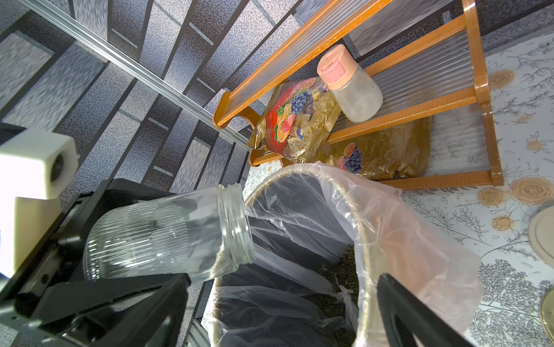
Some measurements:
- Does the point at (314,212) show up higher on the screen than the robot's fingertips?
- Yes.
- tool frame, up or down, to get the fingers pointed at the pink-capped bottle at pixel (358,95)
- Go up.
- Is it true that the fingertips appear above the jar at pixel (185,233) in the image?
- No.
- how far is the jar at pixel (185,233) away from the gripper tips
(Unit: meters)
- I'd put it at 0.086 m.
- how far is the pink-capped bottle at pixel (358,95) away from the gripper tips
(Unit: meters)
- I'd put it at 0.294 m.
